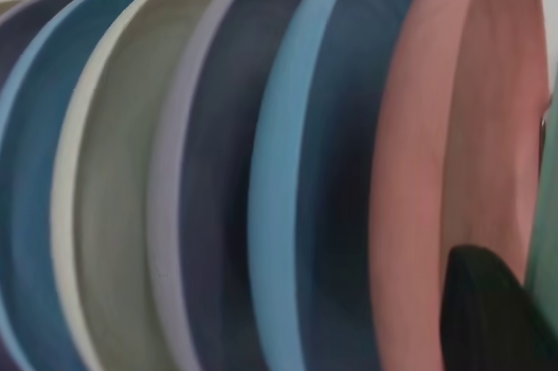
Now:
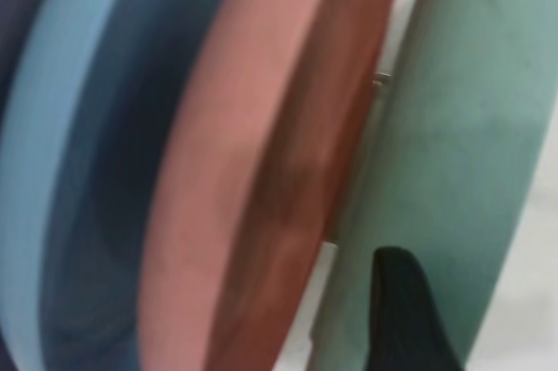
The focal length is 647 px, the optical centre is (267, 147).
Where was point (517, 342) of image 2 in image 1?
out of view
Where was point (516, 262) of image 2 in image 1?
out of view
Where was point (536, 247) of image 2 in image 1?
out of view
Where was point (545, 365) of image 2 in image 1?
out of view
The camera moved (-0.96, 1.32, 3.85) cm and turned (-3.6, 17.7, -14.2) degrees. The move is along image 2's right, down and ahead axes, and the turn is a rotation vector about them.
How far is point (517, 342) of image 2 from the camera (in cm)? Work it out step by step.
Same point in image 1: out of view, so can't triangulate
Depth ≈ 31.0 cm
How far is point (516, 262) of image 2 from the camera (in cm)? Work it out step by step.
Same point in image 1: out of view, so can't triangulate
Depth ≈ 31.1 cm
